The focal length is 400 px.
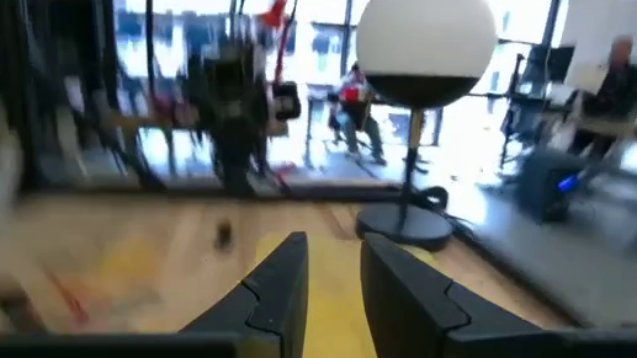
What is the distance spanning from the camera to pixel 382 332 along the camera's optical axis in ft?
0.290

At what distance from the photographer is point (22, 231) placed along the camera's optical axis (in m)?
0.552

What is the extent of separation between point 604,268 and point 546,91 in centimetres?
178.8

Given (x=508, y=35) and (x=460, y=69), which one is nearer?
(x=460, y=69)

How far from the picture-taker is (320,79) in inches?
159.08

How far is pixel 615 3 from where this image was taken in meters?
3.283

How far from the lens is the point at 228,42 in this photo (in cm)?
61.4

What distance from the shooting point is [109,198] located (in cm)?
71.7

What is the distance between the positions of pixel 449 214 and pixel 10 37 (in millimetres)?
781

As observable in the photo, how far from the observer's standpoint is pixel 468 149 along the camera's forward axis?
453.9 cm

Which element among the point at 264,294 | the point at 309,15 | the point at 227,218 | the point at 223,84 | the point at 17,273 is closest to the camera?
the point at 264,294

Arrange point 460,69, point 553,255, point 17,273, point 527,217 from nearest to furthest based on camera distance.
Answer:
point 17,273, point 460,69, point 553,255, point 527,217

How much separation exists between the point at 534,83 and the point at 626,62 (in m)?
0.854

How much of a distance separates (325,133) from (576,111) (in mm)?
2207

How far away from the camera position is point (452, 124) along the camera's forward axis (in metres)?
4.666

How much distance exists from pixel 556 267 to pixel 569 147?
1290 millimetres

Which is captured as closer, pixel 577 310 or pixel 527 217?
pixel 577 310

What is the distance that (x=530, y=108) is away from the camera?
3.899 metres

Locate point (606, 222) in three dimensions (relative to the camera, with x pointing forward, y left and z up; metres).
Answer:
(3.259, -2.293, -0.344)

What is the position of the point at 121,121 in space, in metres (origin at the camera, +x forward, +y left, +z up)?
(1.644, 0.823, 0.242)

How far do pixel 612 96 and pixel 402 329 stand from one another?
3.826m

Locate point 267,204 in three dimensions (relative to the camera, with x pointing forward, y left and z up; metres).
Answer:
(0.752, 0.095, -0.048)
